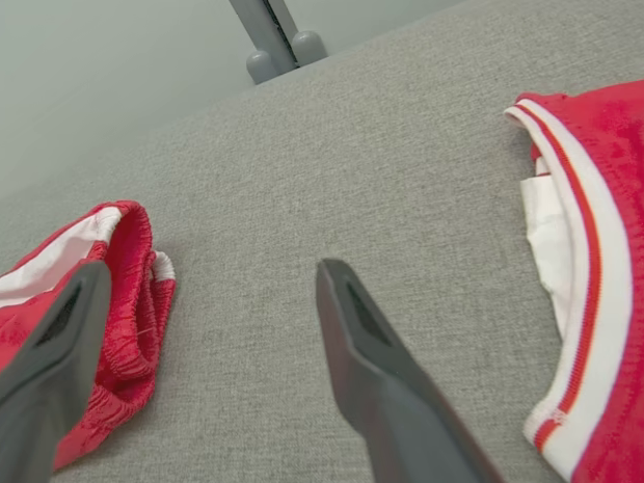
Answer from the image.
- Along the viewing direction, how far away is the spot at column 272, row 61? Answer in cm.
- 70.1cm or so.
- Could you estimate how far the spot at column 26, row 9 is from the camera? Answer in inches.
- Maybe 24.2in.
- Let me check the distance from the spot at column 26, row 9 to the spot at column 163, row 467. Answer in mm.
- They're about 668mm apart.
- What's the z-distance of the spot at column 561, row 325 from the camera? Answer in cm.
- I'd estimate 19.0cm.
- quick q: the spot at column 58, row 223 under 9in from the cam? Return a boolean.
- False
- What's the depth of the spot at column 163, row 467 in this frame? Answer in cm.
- Somewhere near 21.7cm.
